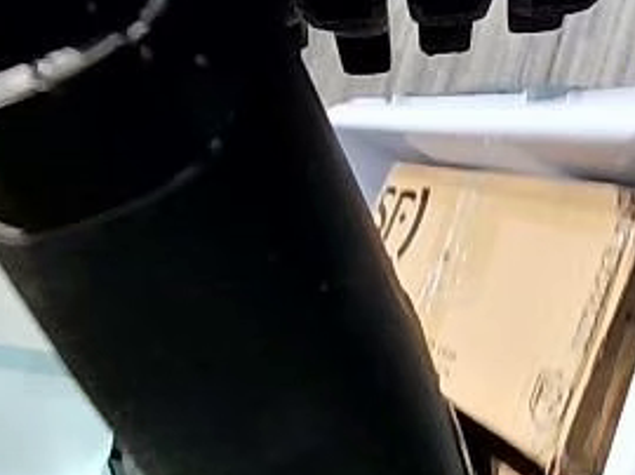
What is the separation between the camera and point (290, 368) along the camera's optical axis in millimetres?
71

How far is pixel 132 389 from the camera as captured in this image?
7.0 cm

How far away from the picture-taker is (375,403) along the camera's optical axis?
7.8cm

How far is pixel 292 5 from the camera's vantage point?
10.4cm

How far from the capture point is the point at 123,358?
0.223 feet

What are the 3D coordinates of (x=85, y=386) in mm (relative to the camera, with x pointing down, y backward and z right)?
(15, -72, -23)

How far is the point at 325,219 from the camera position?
69 millimetres

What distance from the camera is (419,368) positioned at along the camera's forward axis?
0.086 meters

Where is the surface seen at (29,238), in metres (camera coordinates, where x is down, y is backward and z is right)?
(0.000, -0.061, -0.024)

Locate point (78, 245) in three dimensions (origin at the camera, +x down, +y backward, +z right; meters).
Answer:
(0.001, -0.062, -0.020)

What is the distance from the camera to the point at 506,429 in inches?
15.25

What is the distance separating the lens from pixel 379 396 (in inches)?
3.09
